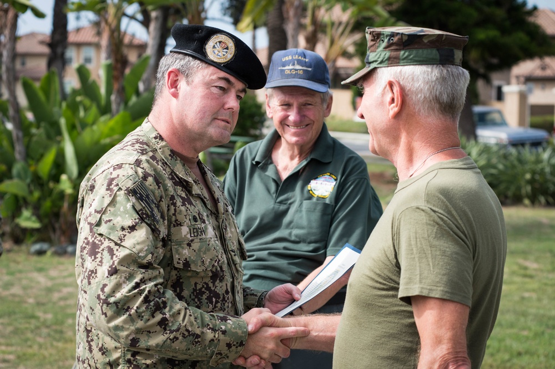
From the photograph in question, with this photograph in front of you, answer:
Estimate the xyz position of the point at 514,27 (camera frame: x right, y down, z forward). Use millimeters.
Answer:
(6879, -4556, 16922)

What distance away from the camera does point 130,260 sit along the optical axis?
1888mm

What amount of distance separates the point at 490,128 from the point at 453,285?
769 inches

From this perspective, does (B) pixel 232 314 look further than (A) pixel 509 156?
No

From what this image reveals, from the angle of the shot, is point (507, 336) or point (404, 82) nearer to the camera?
point (404, 82)

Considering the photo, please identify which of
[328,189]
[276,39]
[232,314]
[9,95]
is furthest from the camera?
[276,39]

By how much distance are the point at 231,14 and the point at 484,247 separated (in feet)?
99.8

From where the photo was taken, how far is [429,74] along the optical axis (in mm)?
1826

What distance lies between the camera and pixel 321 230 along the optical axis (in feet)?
10.2

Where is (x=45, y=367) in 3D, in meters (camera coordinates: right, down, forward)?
(-1.99, 1.57, 5.00)

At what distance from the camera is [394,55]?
1876mm

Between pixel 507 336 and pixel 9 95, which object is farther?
pixel 9 95

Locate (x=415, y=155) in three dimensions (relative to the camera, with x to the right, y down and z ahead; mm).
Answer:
(454, -96, 1910)

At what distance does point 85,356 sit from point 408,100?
1442mm

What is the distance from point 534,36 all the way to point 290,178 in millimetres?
16323

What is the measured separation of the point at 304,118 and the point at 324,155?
0.81 feet

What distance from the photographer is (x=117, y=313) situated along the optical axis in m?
1.89

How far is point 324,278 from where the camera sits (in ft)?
9.36

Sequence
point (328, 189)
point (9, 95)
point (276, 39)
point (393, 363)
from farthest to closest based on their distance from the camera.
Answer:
point (276, 39) → point (9, 95) → point (328, 189) → point (393, 363)

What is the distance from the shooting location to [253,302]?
8.95 ft

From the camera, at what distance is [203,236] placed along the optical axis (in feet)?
7.23

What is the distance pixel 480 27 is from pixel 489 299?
16.0m

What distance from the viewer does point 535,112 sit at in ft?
142
